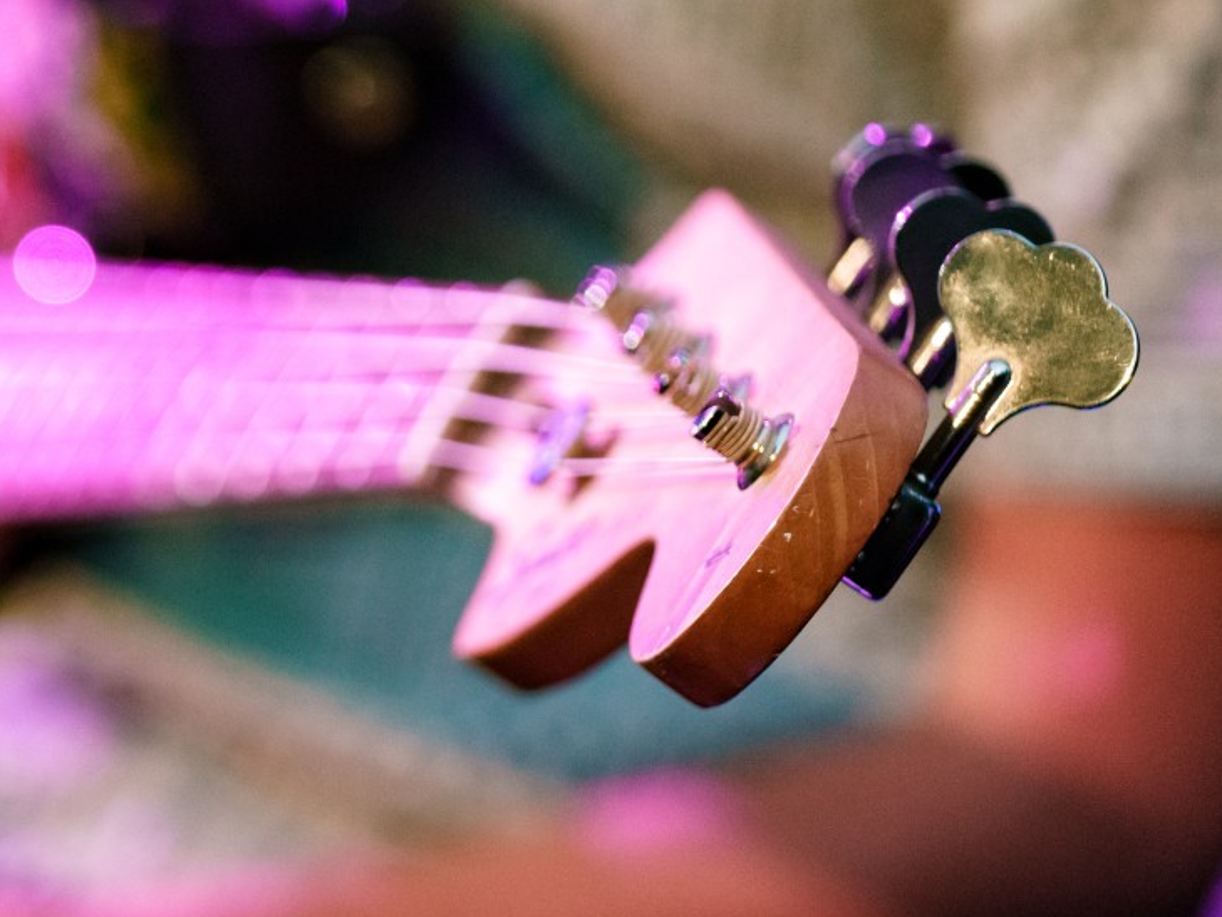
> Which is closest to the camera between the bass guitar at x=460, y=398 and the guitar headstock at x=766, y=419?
The guitar headstock.
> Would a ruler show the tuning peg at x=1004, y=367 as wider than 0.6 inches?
Yes.
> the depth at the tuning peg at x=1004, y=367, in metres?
0.491 metres.
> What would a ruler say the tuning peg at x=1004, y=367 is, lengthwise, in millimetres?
72 millimetres.
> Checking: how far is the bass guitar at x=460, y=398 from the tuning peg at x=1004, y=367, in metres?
0.175 metres.
